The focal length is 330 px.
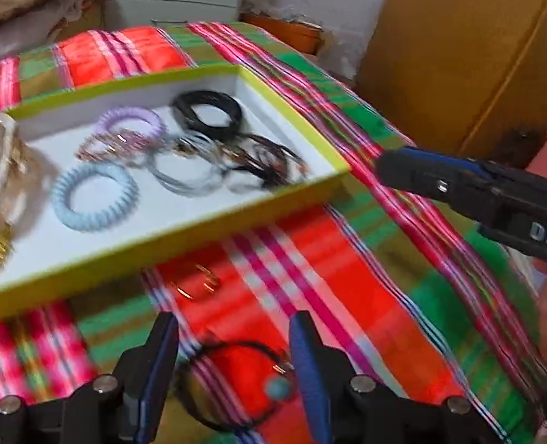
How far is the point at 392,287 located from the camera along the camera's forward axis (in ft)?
0.709

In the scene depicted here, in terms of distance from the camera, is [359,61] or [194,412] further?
[359,61]

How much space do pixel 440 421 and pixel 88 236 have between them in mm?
188

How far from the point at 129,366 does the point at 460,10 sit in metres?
1.110

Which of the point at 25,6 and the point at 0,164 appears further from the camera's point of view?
the point at 25,6

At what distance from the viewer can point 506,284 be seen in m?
0.258

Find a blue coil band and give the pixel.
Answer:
(96,198)

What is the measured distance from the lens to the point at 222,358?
0.154 metres

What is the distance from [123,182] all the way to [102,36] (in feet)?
0.833

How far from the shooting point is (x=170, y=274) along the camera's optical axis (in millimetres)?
177

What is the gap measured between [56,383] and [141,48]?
343mm

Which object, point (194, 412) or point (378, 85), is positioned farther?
point (378, 85)

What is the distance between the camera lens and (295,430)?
141mm

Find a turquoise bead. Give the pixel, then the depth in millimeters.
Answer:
[271, 387], 144 millimeters

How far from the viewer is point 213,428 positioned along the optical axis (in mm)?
131

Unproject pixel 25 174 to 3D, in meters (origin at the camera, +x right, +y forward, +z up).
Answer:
(-0.156, 0.168, 0.033)

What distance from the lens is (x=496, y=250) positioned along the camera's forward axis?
28.4 centimetres

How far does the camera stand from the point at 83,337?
0.140m

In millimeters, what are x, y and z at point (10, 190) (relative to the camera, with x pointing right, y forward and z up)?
(-152, 149, 20)

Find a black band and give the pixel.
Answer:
(207, 112)
